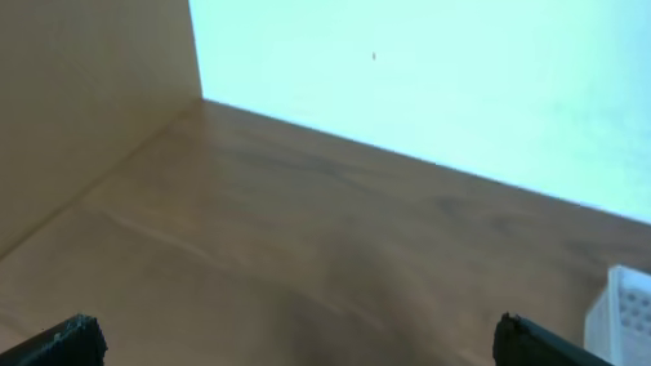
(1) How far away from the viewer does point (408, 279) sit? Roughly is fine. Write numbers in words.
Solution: five hundred sixty millimetres
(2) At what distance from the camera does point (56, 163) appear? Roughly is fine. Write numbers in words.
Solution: five hundred eighty-one millimetres
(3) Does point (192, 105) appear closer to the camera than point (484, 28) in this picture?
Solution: no
